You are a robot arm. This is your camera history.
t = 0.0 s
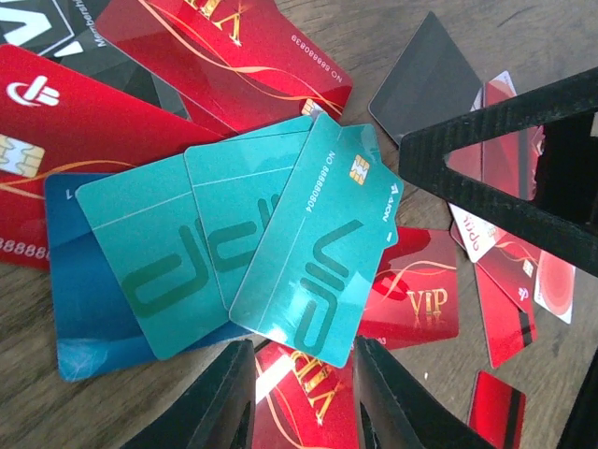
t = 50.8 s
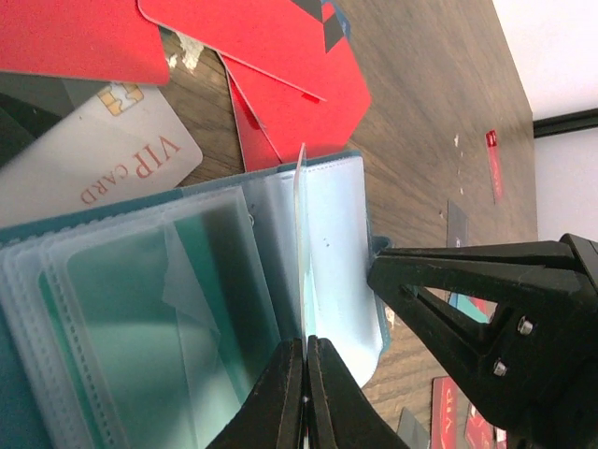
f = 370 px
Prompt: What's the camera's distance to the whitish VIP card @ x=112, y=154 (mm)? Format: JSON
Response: {"value_mm": 91}

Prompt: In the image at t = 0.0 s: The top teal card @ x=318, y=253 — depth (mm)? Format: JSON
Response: {"value_mm": 136}

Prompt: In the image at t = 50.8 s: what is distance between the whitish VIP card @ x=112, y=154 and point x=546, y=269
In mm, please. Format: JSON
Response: {"value_mm": 148}

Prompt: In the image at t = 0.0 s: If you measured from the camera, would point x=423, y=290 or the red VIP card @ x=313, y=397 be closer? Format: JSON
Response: {"value": "red VIP card @ x=313, y=397"}

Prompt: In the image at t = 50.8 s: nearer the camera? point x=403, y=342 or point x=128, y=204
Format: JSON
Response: {"value": "point x=128, y=204"}

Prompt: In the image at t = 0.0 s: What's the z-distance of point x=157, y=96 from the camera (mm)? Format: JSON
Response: {"value_mm": 112}

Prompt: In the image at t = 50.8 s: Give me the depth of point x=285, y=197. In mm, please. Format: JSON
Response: {"value_mm": 118}

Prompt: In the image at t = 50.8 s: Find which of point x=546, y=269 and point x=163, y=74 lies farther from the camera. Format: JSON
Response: {"value": "point x=546, y=269"}

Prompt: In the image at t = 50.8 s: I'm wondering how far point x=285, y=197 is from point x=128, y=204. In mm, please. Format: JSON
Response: {"value_mm": 47}

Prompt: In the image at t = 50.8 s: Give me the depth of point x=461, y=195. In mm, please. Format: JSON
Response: {"value_mm": 327}

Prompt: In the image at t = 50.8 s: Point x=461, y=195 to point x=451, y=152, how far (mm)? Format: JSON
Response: {"value_mm": 40}

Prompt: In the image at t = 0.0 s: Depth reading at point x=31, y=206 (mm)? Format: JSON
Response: {"value_mm": 92}

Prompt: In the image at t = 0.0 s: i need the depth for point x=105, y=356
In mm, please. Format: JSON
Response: {"value_mm": 97}

